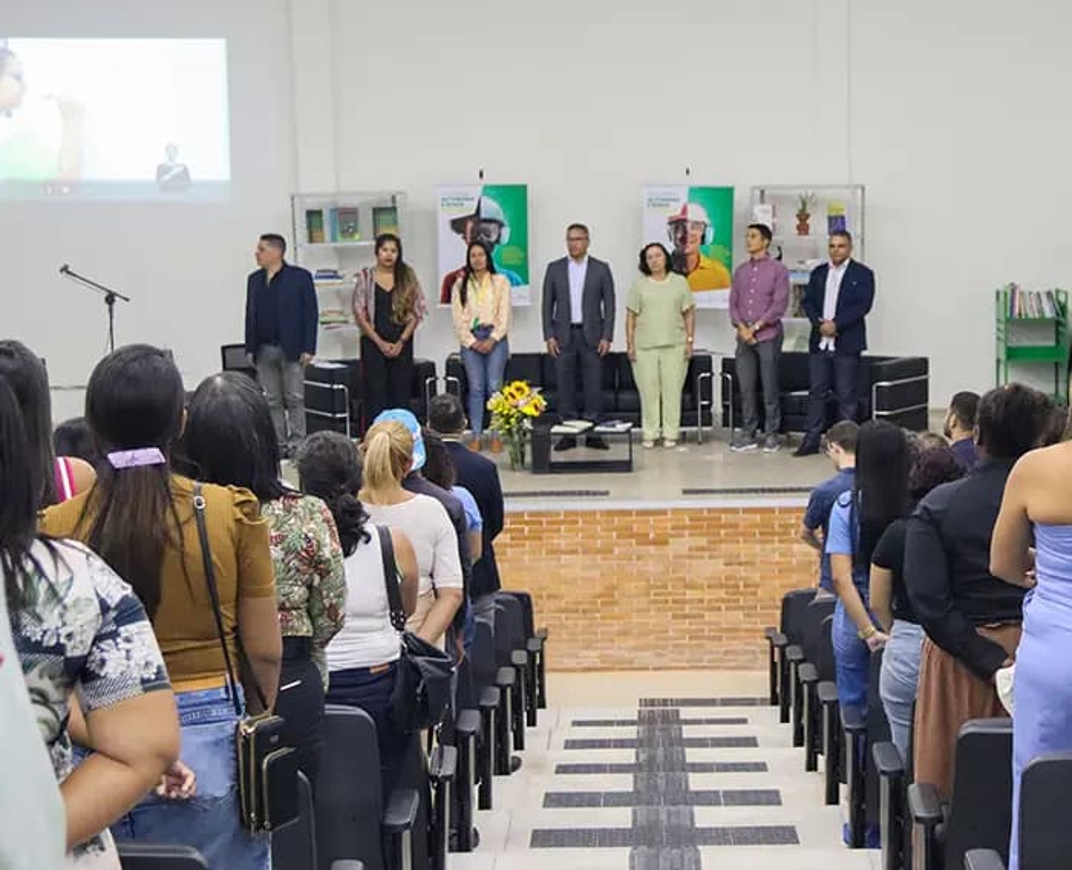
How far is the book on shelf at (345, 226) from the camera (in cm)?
1308.6
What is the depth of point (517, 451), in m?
10.969
